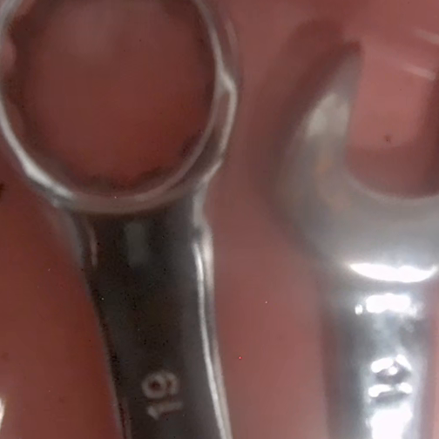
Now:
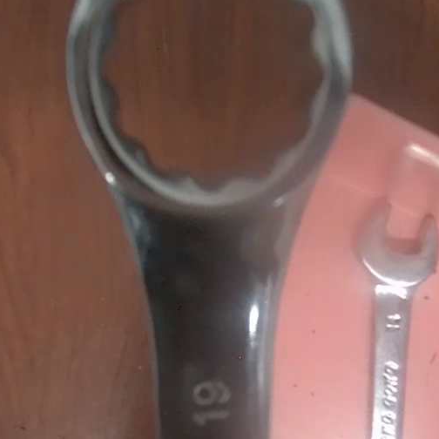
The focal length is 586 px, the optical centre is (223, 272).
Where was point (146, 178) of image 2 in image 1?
moved
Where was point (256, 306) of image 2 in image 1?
moved
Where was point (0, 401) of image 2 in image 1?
out of view
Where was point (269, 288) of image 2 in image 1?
moved
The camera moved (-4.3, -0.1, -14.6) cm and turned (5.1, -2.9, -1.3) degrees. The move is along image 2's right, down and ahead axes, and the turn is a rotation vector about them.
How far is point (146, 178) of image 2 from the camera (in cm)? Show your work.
In image 1: it moved, so can't triangulate
Depth by eye ~ 7.0 cm
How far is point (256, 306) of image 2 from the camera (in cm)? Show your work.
In image 1: it moved, so can't triangulate
Depth by eye ~ 7.5 cm
